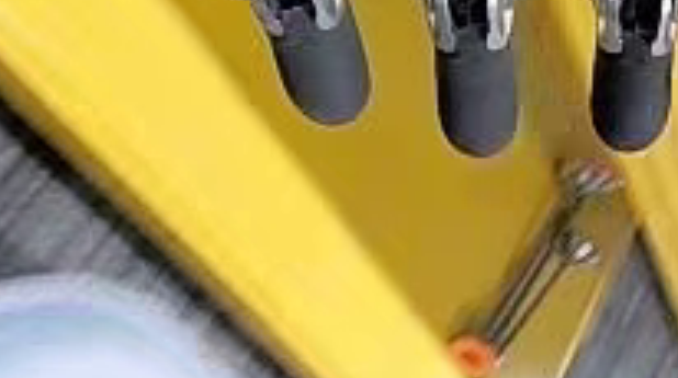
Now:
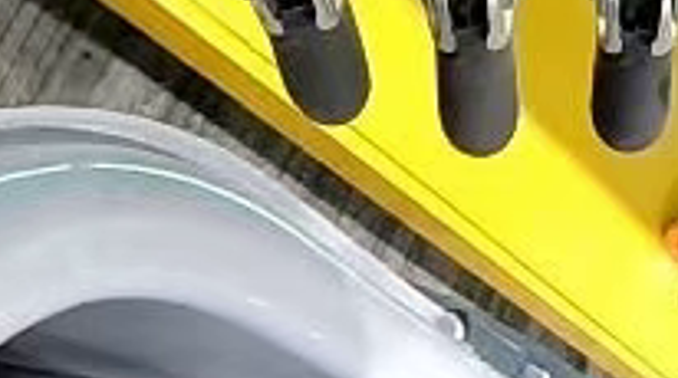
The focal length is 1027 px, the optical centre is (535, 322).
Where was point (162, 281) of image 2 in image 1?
out of view
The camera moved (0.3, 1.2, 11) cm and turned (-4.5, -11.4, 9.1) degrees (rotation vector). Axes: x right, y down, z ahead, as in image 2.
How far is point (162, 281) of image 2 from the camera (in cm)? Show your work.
In image 1: out of view, so can't triangulate
Estimated depth ≈ 14.1 cm
